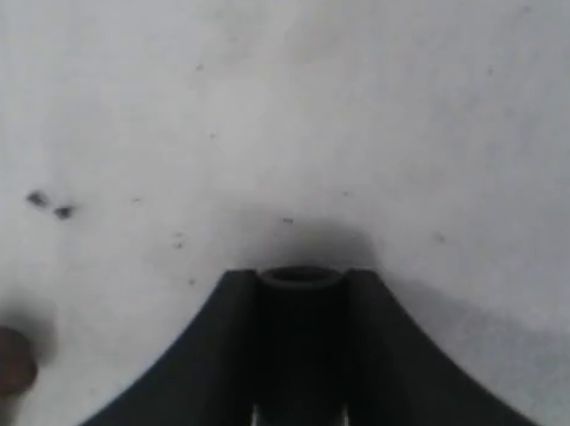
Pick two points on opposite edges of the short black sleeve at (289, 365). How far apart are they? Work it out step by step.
True size ≈ 1.5 cm
Edge pixels: (260, 365), (342, 366)
Apparent size = √((342 − 260)² + (366 − 365)²) = 82 px
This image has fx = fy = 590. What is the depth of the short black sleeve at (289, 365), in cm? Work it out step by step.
Depth = focal length × true size / apparent size = 590 × 1.5 / 82 = 10.8 cm
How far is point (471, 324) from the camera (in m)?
0.12
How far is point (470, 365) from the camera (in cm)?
11.8
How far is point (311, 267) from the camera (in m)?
0.12
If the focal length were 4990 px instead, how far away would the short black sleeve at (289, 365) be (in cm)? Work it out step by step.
Depth = focal length × true size / apparent size = 4990 × 1.5 / 82 = 91.3 cm
